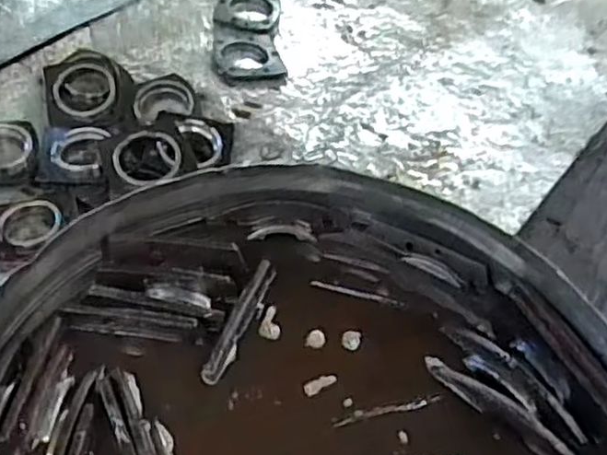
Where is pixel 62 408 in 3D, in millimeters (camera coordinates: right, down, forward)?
(-211, 158, 593)

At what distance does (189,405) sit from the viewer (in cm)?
60.8

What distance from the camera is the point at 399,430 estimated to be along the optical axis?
0.609 metres

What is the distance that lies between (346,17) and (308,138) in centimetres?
47.3

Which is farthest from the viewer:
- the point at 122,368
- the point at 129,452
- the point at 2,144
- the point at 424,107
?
the point at 424,107

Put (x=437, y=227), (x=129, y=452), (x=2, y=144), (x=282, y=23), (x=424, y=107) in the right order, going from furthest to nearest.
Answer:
(x=282, y=23) → (x=424, y=107) → (x=2, y=144) → (x=437, y=227) → (x=129, y=452)

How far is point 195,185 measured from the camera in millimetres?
731

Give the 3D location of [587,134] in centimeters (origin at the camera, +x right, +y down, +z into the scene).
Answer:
(57.4, -19.0, 145.7)

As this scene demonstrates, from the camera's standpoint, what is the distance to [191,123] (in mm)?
1287

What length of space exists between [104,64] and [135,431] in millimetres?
962

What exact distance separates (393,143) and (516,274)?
71.9cm

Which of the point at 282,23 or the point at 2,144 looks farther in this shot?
the point at 282,23

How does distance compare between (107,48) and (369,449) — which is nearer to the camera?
(369,449)

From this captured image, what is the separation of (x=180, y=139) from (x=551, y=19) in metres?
0.987

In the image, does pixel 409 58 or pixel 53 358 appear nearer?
pixel 53 358

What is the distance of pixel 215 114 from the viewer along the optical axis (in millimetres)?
1394

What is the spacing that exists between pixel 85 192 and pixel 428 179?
637 millimetres

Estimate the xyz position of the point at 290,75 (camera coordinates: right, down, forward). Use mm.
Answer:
(-29, -329, 1515)

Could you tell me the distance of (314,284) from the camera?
2.360 ft

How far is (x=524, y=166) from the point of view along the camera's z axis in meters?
1.366

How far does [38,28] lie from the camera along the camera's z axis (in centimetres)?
155.3

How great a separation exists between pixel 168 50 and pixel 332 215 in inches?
35.12

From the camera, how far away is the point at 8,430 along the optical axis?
56.3 cm
